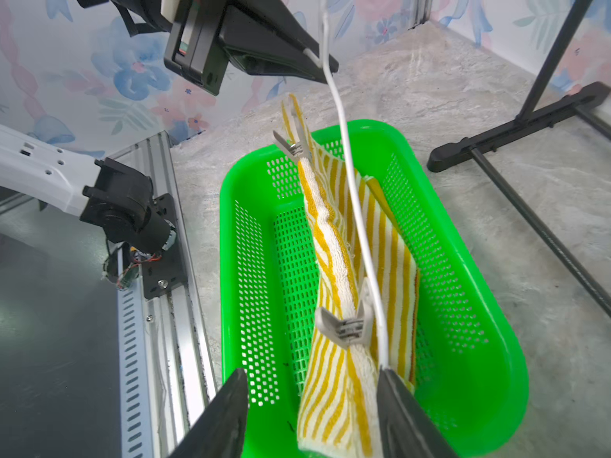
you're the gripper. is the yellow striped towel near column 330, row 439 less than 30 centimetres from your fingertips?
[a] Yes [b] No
[a] Yes
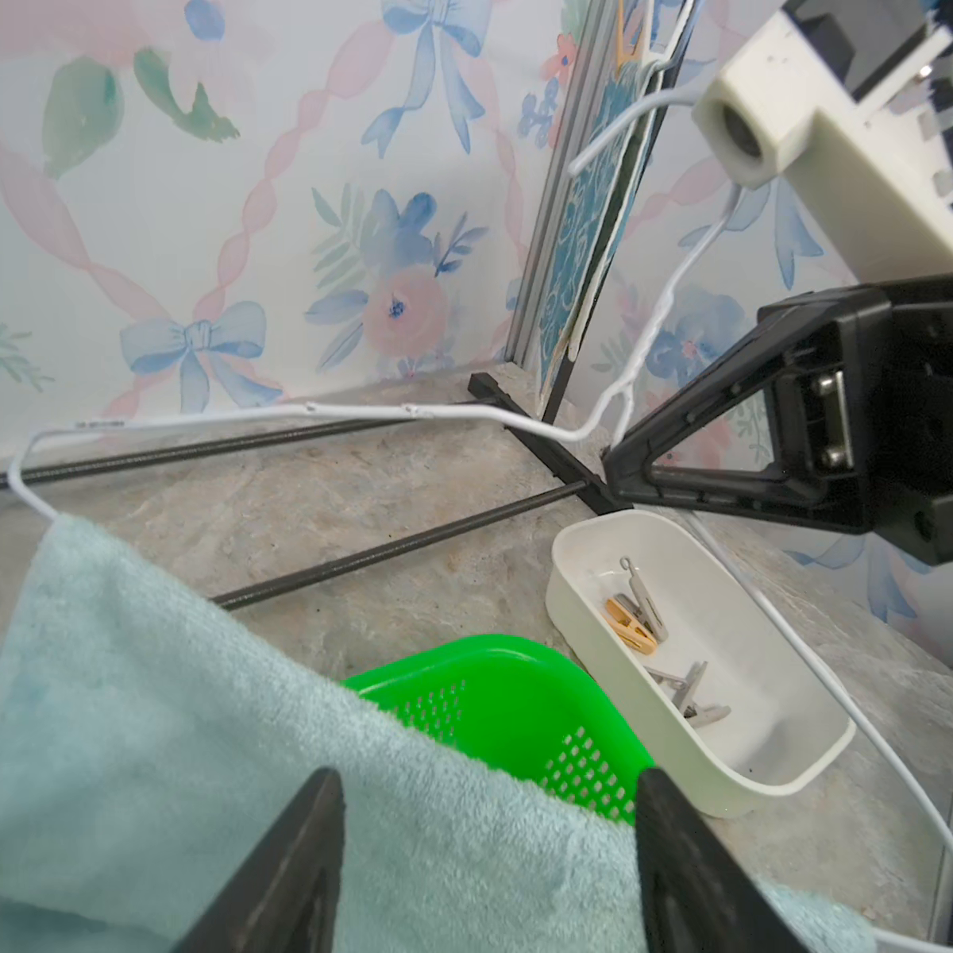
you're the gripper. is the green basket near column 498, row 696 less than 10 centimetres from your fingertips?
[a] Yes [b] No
[b] No
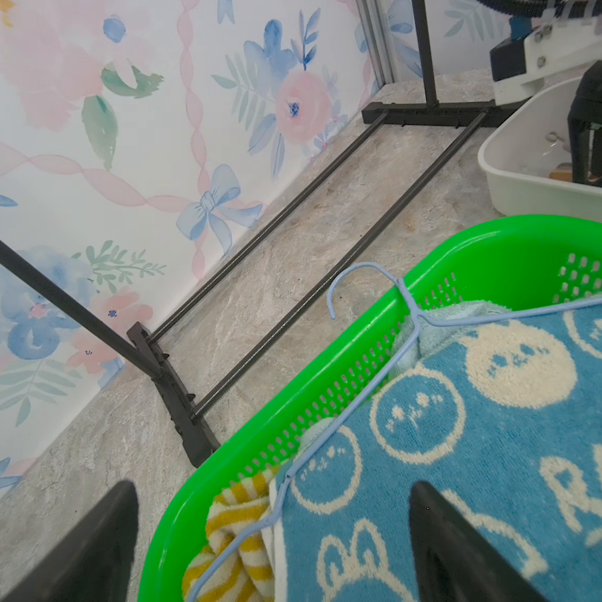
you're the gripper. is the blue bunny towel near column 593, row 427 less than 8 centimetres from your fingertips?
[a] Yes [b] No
[b] No
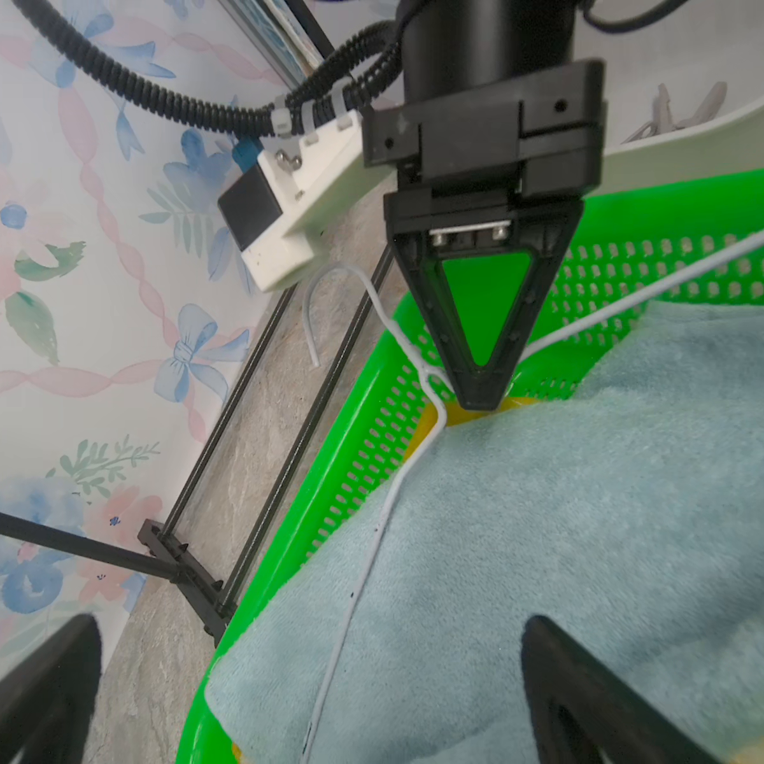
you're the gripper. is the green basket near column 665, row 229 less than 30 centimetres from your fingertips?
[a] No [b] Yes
[b] Yes
